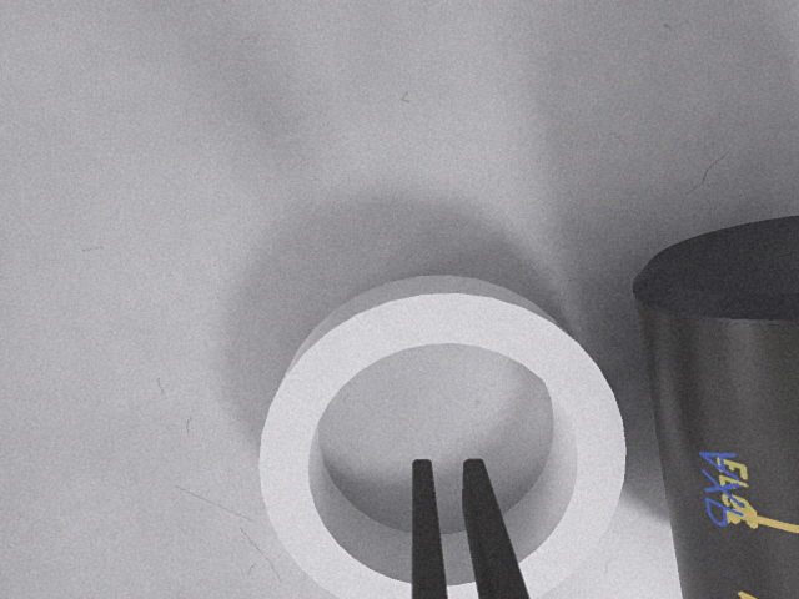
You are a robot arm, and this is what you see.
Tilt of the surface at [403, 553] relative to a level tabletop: 90 deg
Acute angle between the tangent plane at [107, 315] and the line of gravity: 90 deg
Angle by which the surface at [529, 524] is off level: 90 deg
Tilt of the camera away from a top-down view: 14 deg
